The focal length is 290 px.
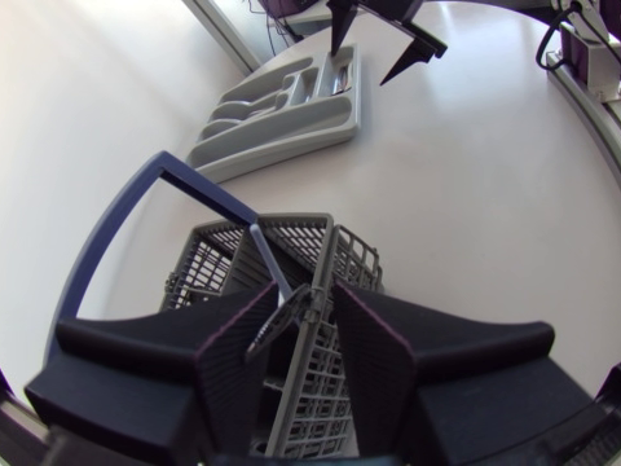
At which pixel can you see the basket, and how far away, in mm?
(220, 246), 275 mm

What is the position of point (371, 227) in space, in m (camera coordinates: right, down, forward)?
(0.065, -0.006, 0.307)

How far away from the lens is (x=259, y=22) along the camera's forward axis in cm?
117.2

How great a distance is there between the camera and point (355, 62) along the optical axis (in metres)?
0.445

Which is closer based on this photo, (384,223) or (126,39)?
(384,223)

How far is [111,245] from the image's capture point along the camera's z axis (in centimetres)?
59.5

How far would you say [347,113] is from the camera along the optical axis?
0.423 metres

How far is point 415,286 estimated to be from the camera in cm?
25.0

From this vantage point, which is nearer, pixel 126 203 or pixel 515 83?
pixel 126 203

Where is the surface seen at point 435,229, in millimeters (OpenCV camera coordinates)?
(121, -2, 266)

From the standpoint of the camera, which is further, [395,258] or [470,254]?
[395,258]

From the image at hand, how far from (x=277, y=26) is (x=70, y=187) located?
1.151 metres

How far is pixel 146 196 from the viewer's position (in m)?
0.700

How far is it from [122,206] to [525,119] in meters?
0.395

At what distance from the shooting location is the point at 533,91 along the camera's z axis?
0.267 m

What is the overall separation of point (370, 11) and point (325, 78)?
203 mm

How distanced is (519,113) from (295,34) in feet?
4.075

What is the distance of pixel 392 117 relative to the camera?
14.78 inches
